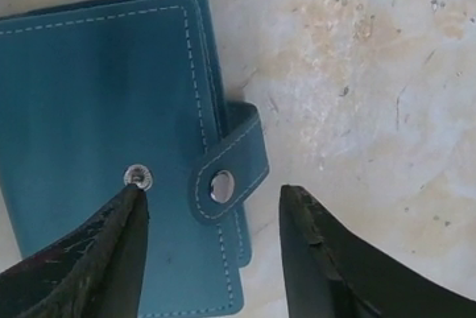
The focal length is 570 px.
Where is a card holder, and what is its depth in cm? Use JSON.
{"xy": [108, 115], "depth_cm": 17.1}
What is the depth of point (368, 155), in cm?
20.9
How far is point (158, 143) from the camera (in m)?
0.17
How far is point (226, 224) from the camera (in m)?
0.19
